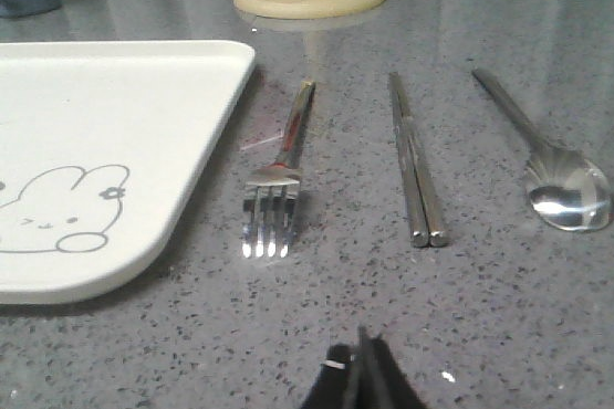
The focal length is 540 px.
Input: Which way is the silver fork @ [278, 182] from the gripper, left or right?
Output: I'd say left.
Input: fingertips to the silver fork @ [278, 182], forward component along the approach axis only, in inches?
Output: The silver fork @ [278, 182]: 5.0 inches.
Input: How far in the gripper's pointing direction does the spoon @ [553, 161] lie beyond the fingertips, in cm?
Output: Roughly 15.4 centimeters.
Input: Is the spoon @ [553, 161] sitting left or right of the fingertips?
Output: Hmm, right.
